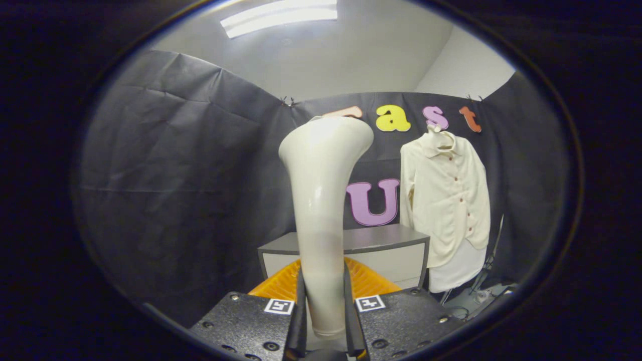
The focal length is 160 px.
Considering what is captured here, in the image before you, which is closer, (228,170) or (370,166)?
(228,170)

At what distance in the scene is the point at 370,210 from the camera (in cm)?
91.1

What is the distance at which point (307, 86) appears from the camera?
1.58 m

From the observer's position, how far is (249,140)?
655mm

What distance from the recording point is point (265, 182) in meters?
0.72

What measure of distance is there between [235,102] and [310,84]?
4.564 ft

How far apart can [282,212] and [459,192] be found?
2.572 ft

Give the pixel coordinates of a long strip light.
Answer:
[281, 17]

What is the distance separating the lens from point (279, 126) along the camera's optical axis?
88.3 centimetres

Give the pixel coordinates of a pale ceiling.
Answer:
(361,55)

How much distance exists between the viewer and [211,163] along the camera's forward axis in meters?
0.49

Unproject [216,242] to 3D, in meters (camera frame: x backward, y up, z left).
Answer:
(-0.472, -0.234, 0.395)

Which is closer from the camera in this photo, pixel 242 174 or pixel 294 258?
pixel 294 258

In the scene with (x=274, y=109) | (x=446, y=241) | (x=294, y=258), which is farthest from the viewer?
(x=274, y=109)

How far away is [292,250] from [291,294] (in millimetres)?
368

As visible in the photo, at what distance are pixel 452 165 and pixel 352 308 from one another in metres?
0.72

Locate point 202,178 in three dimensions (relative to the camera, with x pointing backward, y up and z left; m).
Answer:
(-0.452, 0.035, 0.421)

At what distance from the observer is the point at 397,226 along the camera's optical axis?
0.60 metres

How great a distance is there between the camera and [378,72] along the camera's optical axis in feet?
5.43
